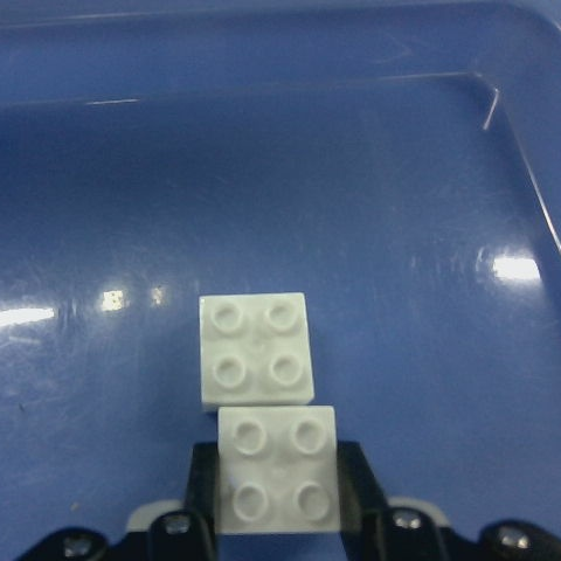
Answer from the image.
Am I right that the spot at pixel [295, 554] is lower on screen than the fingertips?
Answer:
yes
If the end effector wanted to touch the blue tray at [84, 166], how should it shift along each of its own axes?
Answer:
67 mm to the left, 94 mm up, 49 mm forward
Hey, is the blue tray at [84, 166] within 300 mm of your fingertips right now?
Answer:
yes
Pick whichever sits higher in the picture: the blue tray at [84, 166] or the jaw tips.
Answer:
the blue tray at [84, 166]
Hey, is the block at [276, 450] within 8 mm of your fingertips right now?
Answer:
no
